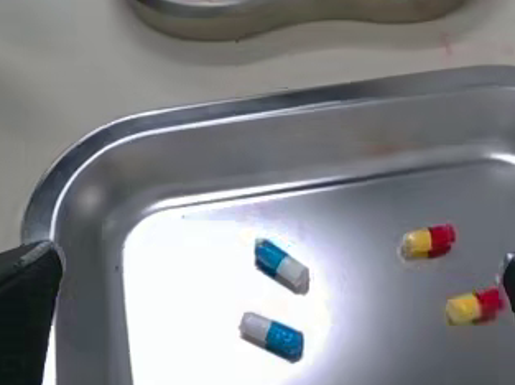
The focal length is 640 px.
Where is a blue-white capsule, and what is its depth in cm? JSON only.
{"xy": [273, 260], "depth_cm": 22.7}
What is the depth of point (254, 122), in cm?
23.1
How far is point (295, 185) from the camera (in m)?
0.243
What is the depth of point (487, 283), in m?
0.223
